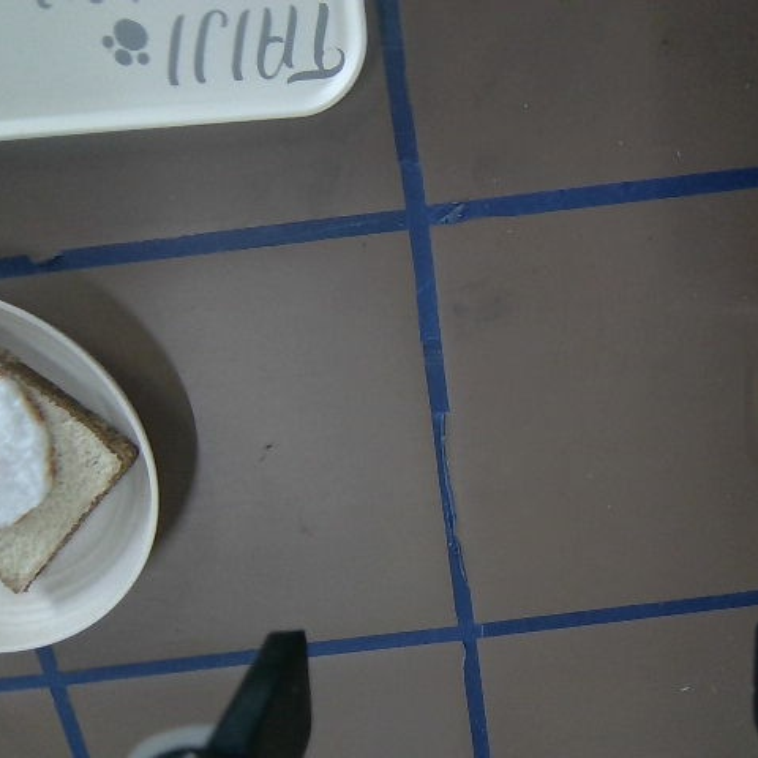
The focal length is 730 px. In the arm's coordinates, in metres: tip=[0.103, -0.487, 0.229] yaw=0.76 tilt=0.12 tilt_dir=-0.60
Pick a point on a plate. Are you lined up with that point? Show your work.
Plate: pixel (95, 569)
Spot straight below the gripper: (483, 387)
Gap right in the image ≈ -0.215 m
Gap up in the image ≈ -0.095 m
Image right, in the arm's axes = (cos(yaw), sin(yaw)) = (cos(0.76), sin(0.76)) = (0.725, 0.689)
Image up, in the arm's axes = (-sin(yaw), cos(yaw)) = (-0.689, 0.725)
Move = gap right × image right + gap up × image up = -0.215 × (0.725, 0.689) + (-0.095) × (-0.689, 0.725) = (-0.090, -0.217) m
Goal = tip + move = (0.103, -0.487) + (-0.090, -0.217) = (0.013, -0.704) m
Distance to move = √((-0.090)² + (-0.217)²) = 0.235 m
Lined up (within 0.02 m)? 0.235 ≥ 0.02, so no
